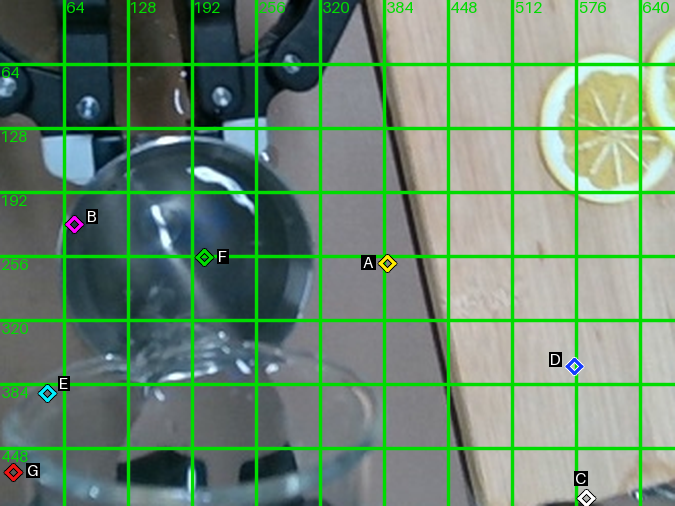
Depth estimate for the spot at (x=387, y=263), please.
That's 32.8 centimeters.
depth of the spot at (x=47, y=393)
14.0 centimeters from the camera.
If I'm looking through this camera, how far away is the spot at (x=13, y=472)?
31.5 centimeters.
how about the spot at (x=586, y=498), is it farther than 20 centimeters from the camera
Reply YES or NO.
YES
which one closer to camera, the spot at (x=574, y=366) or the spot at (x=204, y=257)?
The spot at (x=204, y=257) is nearer the lens.
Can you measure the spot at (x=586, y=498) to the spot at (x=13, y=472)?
Close to 23.1 centimeters.
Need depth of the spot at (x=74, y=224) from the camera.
I'd estimate 16.4 centimeters.
